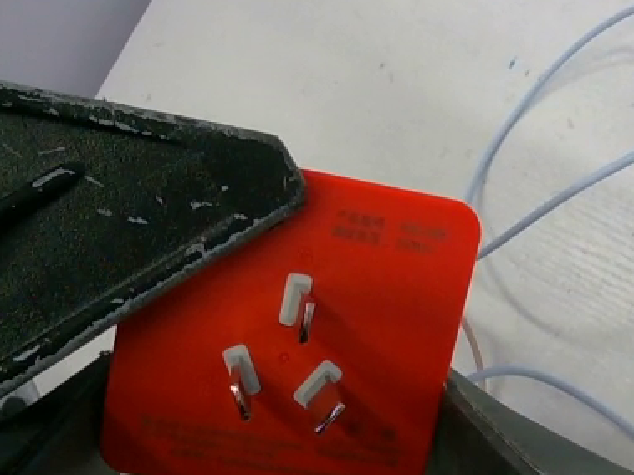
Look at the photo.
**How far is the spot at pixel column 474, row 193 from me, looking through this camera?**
Roughly 311 mm

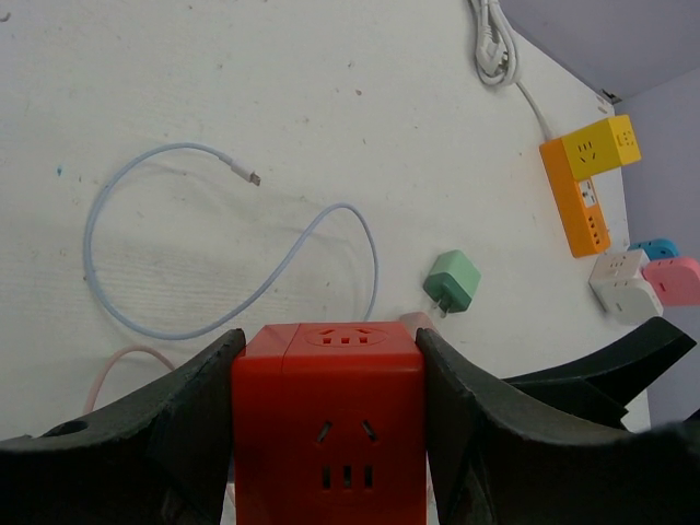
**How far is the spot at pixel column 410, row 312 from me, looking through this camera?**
Roughly 380 mm

